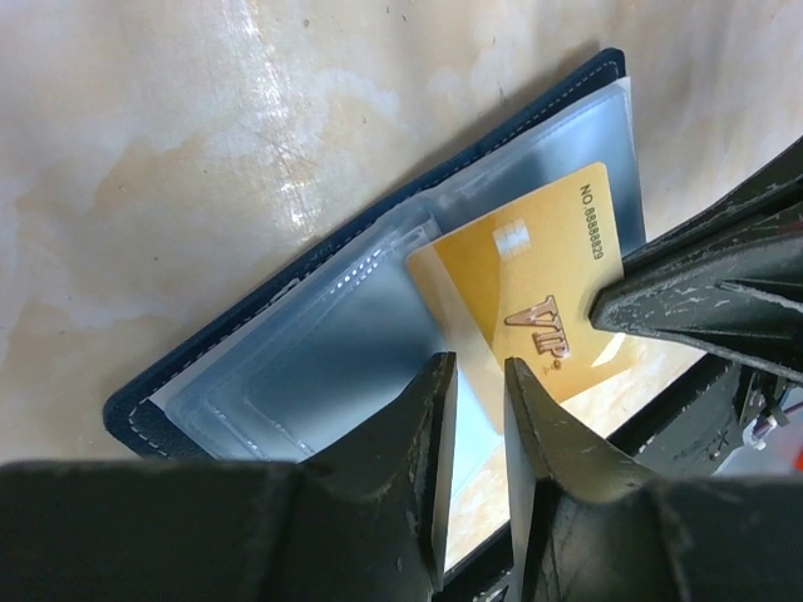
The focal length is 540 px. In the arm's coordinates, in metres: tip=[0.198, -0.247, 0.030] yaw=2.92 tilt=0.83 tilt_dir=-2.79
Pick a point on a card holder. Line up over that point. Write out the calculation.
Card holder: at (313, 351)
Where the gripper would land: (457, 360)
Gap right in the image ≈ -0.039 m
Gap up in the image ≈ 0.016 m
Image right, in the arm's axes = (cos(yaw), sin(yaw)) = (cos(2.92), sin(2.92)) = (-0.976, 0.220)
Image up, in the arm's axes = (-sin(yaw), cos(yaw)) = (-0.220, -0.976)
Move = gap right · image right + gap up · image up = -0.039 · (-0.976, 0.220) + 0.016 · (-0.220, -0.976) = (0.035, -0.024) m
Goal = tip + move = (0.198, -0.247) + (0.035, -0.024) = (0.233, -0.271) m
Length of the move = √(0.035² + (-0.024)²) = 0.042 m
Lined up to begin with (within 0.02 m)? 0.042 ≥ 0.02, so no
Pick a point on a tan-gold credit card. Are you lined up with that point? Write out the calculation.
Tan-gold credit card: at (508, 275)
Where the gripper would land: (457, 360)
Gap right in the image ≈ 0.009 m
Gap up in the image ≈ 0.027 m
Image right, in the arm's axes = (cos(yaw), sin(yaw)) = (cos(2.92), sin(2.92)) = (-0.976, 0.220)
Image up, in the arm's axes = (-sin(yaw), cos(yaw)) = (-0.220, -0.976)
Move = gap right · image right + gap up · image up = 0.009 · (-0.976, 0.220) + 0.027 · (-0.220, -0.976) = (-0.015, -0.024) m
Goal = tip + move = (0.198, -0.247) + (-0.015, -0.024) = (0.183, -0.271) m
Length of the move = √((-0.015)² + (-0.024)²) = 0.028 m
Lined up (within 0.02 m)? 0.028 ≥ 0.02, so no
